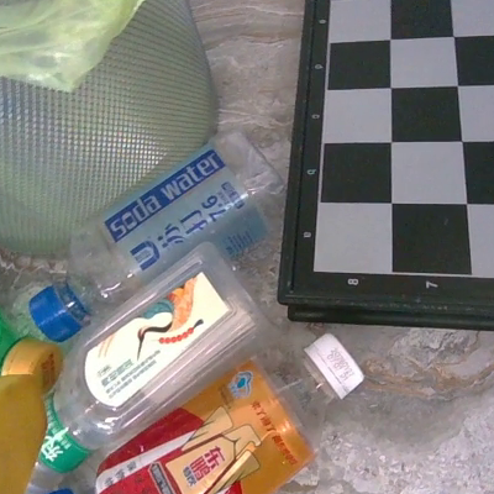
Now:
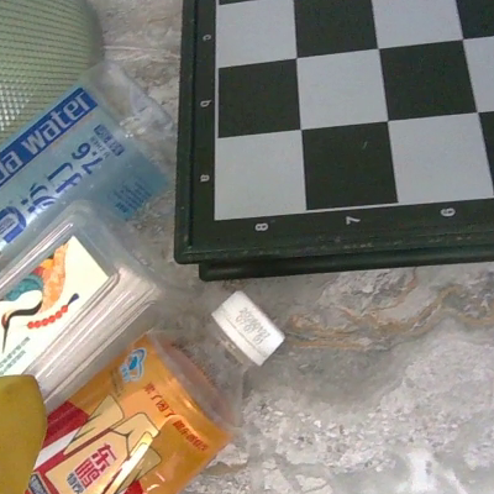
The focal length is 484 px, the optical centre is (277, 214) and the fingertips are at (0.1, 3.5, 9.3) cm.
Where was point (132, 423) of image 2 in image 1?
[240, 432]
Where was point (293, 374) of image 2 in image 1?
[363, 412]
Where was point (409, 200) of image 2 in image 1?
[481, 274]
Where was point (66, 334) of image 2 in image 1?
[189, 351]
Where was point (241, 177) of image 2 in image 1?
[338, 237]
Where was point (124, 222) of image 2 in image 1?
[230, 263]
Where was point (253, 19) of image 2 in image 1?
[356, 105]
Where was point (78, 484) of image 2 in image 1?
[192, 477]
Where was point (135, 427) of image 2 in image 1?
[241, 436]
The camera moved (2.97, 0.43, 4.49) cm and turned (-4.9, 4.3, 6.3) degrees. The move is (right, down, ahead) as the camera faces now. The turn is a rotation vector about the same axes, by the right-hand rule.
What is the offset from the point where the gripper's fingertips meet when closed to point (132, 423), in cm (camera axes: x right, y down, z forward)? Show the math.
Same point in image 1: (240, 432)
Lens distortion: small
Corrected for the turn = (240, 432) rotated by (4.9, -4.3, -6.3) degrees = (226, 390)
Disparity in x = 226 − 132 = 94 px
Pixels from centre = 226 − 277 = -51 px
Depth = (focal length × move right − pixels from centre × move ahead) / disparity = (484 × 2.97 − (-51) × 4.49) / 94 = (1437.48 − (-228.99)) / 94 = 1666.47 / 94 = 17.7 cm
Right of the camera = (x − centre x) × depth / focal length = (132 − 277) × 17.7 / 484 = -5.3 cm
Down from the camera = (y − centre y) × depth / focal length = (423 − 214) × 17.7 / 484 = 7.6 cm
From the fingertips = (right, down, depth) − fingertips = (-5.3, 7.6, 17.7) − (0.1, 3.5, 9.3) = (-5.4, 4.1, 8.4) cm
Between the fingers? no
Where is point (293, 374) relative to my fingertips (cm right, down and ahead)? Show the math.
Same point in image 1: (363, 412)
Lens distortion: small
Corrected for the turn = (363, 412) rotated by (4.9, -4.3, -6.3) degrees = (342, 355)
Disparity in x = 342 − 293 = 49 px
Pixels from centre = 342 − 277 = 65 px
Depth = (focal length × move right − pixels from centre × move ahead) / disparity = (484 × 2.97 − 65 × 4.49) / 49 = (1437.48 − 291.85) / 49 = 1145.63 / 49 = 23.4 cm
Right of the camera = (x − centre x) × depth / focal length = (293 − 277) × 23.4 / 484 = 0.8 cm
Down from the camera = (y − centre y) × depth / focal length = (374 − 214) × 23.4 / 484 = 7.7 cm
From the fingertips = (right, down, depth) − fingertips = (0.8, 7.7, 23.4) − (0.1, 3.5, 9.3) = (0.7, 4.2, 14.1) cm
Between the fingers? no
